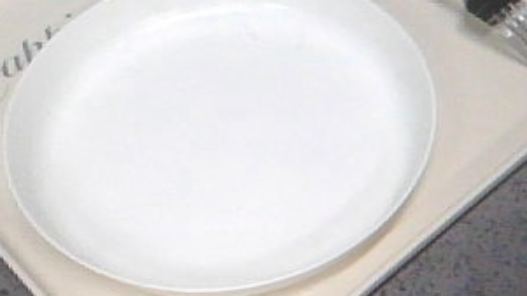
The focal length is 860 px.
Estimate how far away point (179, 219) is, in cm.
35.4
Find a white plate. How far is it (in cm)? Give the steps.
Pixel: (223, 126)
Edges: (6, 131), (433, 131)
Size in the image = 433 − 6 = 427 px
Actual size ≈ 18.0 cm
Depth = focal length × actual size ÷ size in the image = 860 × 18.0 ÷ 427 = 36.3 cm
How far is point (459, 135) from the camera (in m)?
0.37
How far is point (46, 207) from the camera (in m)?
0.35
